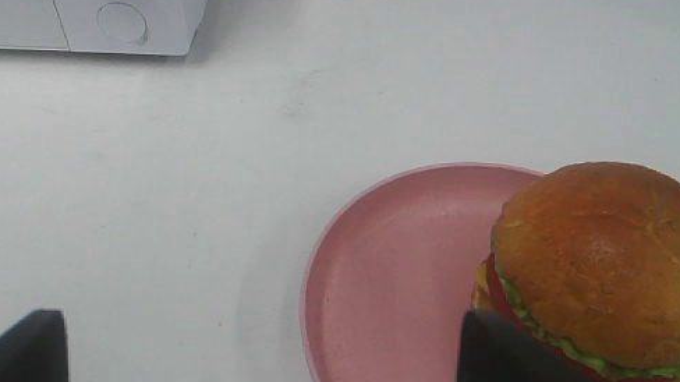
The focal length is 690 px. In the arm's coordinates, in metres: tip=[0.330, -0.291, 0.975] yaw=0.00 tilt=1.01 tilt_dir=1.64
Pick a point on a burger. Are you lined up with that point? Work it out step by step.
Burger: pixel (606, 268)
Spot straight below the gripper: below the picture
Error right in the picture ≈ 0.129 m
Error up in the picture ≈ 0.096 m
Picture right, in the arm's axes = (cos(yaw), sin(yaw)) = (cos(0.00), sin(0.00)) = (1.000, 0.000)
Picture up, in the arm's axes = (-sin(yaw), cos(yaw)) = (0.000, 1.000)
Move = error right × picture right + error up × picture up = 0.129 × (1.000, 0.000) + 0.096 × (0.000, 1.000) = (0.129, 0.096) m
Target = tip + move = (0.330, -0.291) + (0.129, 0.096) = (0.459, -0.195) m
Length of the move = √(0.129² + 0.096²) = 0.161 m
Lined up (within 0.02 m)? 0.161 ≥ 0.02, so no
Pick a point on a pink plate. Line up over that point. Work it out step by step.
Pink plate: pixel (390, 287)
Spot straight below the gripper: below the picture
Error right in the picture ≈ 0.051 m
Error up in the picture ≈ 0.142 m
Picture right, in the arm's axes = (cos(yaw), sin(yaw)) = (cos(0.00), sin(0.00)) = (1.000, 0.000)
Picture up, in the arm's axes = (-sin(yaw), cos(yaw)) = (0.000, 1.000)
Move = error right × picture right + error up × picture up = 0.051 × (1.000, 0.000) + 0.142 × (0.000, 1.000) = (0.051, 0.142) m
Target = tip + move = (0.330, -0.291) + (0.051, 0.142) = (0.381, -0.149) m
Length of the move = √(0.051² + 0.142²) = 0.151 m
Lined up before moving (within 0.02 m)? 0.151 ≥ 0.02, so no
